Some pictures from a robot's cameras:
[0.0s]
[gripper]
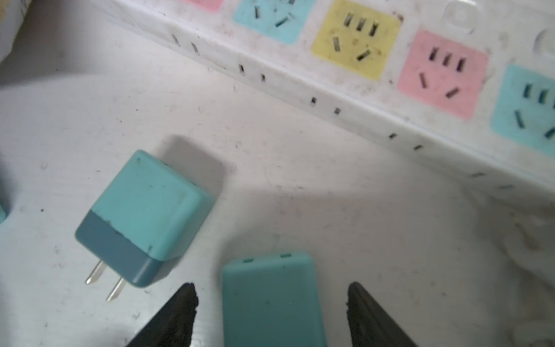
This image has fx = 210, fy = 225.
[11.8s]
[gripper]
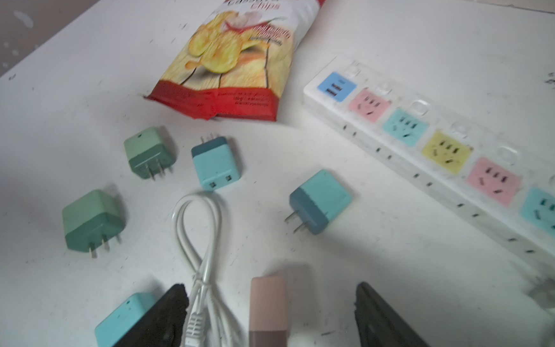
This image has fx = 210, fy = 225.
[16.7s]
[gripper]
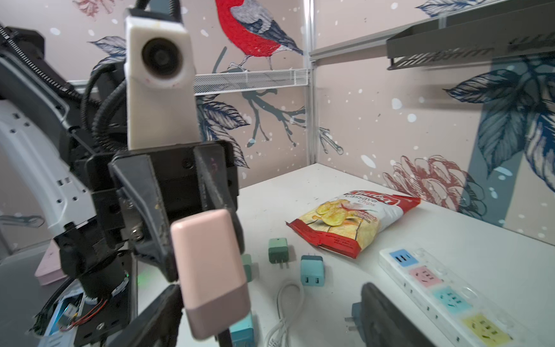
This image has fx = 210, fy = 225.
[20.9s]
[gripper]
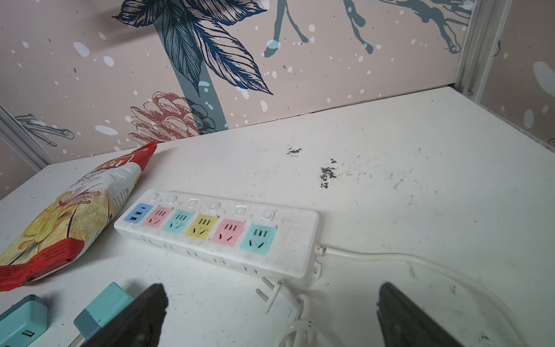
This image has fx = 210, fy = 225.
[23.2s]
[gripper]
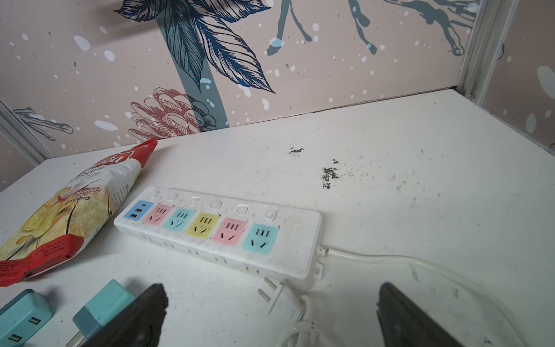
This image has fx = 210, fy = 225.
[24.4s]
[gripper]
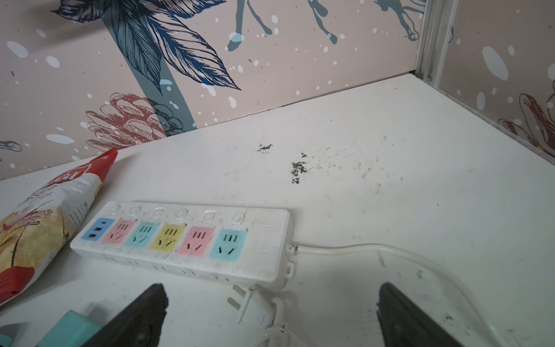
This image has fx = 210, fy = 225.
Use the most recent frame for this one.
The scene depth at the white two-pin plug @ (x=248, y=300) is 19.0cm.
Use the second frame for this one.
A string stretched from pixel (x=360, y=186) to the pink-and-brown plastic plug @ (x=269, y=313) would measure 14.7cm.
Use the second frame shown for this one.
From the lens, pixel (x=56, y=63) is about 35.5cm away.
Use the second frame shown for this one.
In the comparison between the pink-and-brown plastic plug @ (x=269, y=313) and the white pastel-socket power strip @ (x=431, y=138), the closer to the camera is the pink-and-brown plastic plug.
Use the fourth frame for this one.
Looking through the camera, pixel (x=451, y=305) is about 18.9cm away.
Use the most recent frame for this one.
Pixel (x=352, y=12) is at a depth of 44.1cm.
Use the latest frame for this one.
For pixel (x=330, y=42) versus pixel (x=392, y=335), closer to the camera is pixel (x=392, y=335).
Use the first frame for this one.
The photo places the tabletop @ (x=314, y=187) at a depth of 12.0cm.
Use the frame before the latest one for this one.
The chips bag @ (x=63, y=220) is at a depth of 29.1cm.
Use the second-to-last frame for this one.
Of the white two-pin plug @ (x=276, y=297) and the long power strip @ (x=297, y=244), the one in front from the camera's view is the white two-pin plug.
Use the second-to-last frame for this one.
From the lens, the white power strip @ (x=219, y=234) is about 25.8cm away.
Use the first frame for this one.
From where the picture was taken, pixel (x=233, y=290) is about 8.8cm away.
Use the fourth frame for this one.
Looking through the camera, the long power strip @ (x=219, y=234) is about 26.1cm away.
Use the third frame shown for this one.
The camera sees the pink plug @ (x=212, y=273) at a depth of 8.7cm.
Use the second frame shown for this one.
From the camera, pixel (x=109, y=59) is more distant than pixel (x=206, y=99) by 8.5cm.
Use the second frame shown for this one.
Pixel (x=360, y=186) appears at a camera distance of 23.1cm.
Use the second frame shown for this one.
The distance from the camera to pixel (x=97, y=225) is 20.3cm.
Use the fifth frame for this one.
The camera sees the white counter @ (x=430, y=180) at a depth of 29.5cm.
